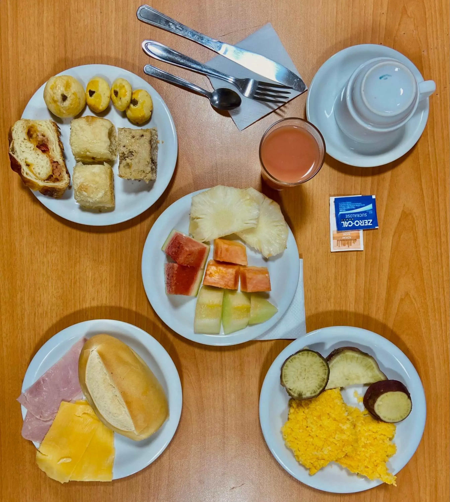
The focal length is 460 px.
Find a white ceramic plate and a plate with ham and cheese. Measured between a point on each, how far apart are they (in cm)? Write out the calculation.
White ceramic plate: at (386, 363), depth ≈ 52.9 cm
Plate with ham and cheese: at (87, 416), depth ≈ 51.8 cm
Offset in the image plane ≈ 34.6 cm
Depth offset = 52.9 - 51.8 = 1.1 cm
Total distance = √(offset in the image plane² + depth offset²) = √(34.6² + 1.1²) = 34.6 cm
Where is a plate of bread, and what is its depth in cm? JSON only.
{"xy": [95, 145], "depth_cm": 51.2}
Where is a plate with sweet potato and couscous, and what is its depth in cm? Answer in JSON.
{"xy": [342, 409], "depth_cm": 50.3}
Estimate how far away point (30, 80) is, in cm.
54.4
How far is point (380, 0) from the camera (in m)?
0.545
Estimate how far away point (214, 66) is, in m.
0.547
